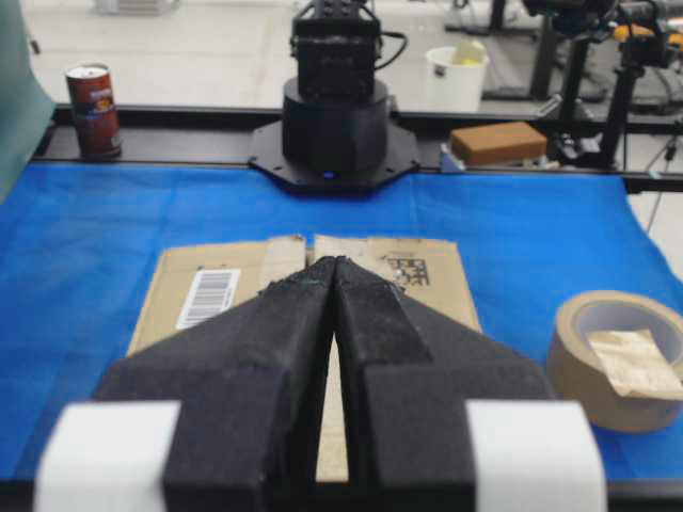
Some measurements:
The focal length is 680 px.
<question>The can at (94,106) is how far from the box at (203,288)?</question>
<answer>~49.9 cm</answer>
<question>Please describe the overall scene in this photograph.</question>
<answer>The photograph shows a covered work surface with a flat piece of cardboard bearing a printed barcode label, and a roll of tape to its right. A can, a dark mounted device and a brown block stand along the far edge, and the dark gripper fingers with pale sections extend from the bottom of the view. A light-coloured floor, a white bin and other equipment are visible in the background.</answer>
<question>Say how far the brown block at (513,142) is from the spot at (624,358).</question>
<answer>~42.8 cm</answer>
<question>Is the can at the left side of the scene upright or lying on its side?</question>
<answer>The can is standing upright.</answer>
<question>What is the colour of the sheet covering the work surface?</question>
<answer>The sheet covering the work surface is blue.</answer>
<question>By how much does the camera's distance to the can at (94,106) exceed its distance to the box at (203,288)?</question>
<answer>~40.3 cm</answer>
